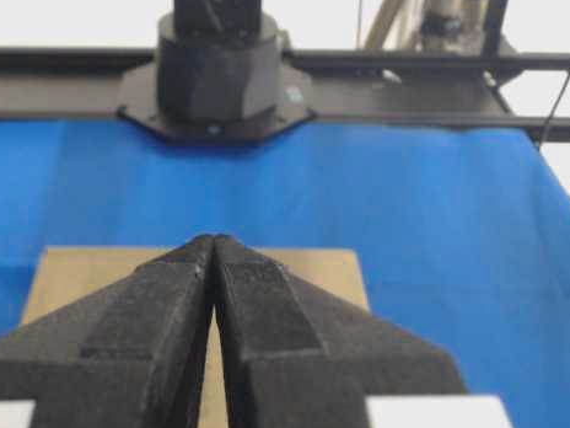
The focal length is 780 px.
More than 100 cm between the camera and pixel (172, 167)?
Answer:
no
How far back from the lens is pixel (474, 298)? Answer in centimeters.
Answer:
58.4 cm
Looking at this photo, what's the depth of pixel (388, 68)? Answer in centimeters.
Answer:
97.4 cm
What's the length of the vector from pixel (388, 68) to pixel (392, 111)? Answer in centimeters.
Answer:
13.2 cm
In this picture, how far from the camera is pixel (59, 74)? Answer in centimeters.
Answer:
90.9 cm
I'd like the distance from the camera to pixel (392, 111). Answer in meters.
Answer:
0.862 m
